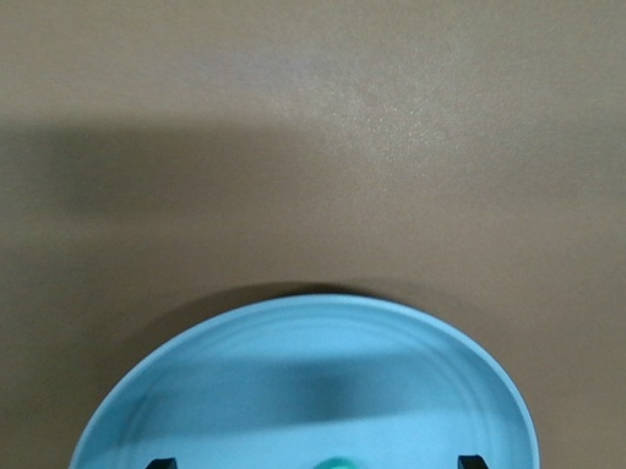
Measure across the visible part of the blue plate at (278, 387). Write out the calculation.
Real span ≈ 17.6 cm
Edge pixels: (81, 438), (534, 438)
Span in the image = 534 − 81 = 453 px
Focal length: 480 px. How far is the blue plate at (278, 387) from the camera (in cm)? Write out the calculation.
Distance from the camera = focal length × real span ÷ span in the image = 480 × 17.6 ÷ 453 = 18.6 cm
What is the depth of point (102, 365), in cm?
18.9
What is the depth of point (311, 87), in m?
0.171
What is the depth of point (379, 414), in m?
0.210
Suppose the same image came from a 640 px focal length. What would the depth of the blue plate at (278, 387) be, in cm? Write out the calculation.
Distance from the camera = focal length × real span ÷ span in the image = 640 × 17.6 ÷ 453 = 24.9 cm
